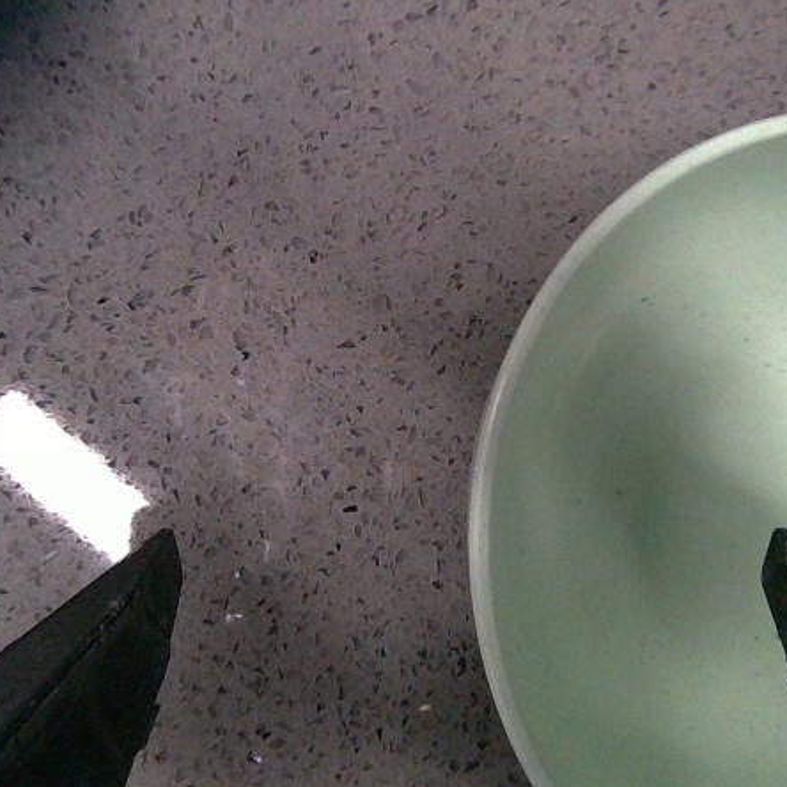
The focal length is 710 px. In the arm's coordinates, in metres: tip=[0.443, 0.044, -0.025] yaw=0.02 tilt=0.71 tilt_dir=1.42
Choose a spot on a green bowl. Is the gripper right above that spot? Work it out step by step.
Green bowl: pixel (722, 470)
Going straight down, the gripper lands at: (457, 547)
Gap right in the image ≈ 0.068 m
Gap up in the image ≈ 0.015 m
Image right, in the arm's axes = (cos(yaw), sin(yaw)) = (cos(0.02), sin(0.02)) = (1.000, 0.020)
Image up, in the arm's axes = (-sin(yaw), cos(yaw)) = (-0.020, 1.000)
Move = gap right × image right + gap up × image up = 0.068 × (1.000, 0.020) + 0.015 × (-0.020, 1.000) = (0.068, 0.016) m
New position = tip + move = (0.443, 0.044) + (0.068, 0.016) = (0.511, 0.060) m
Distance to move = √(0.068² + 0.016²) = 0.070 m
Lined up (within 0.02 m)? 0.070 ≥ 0.02, so no
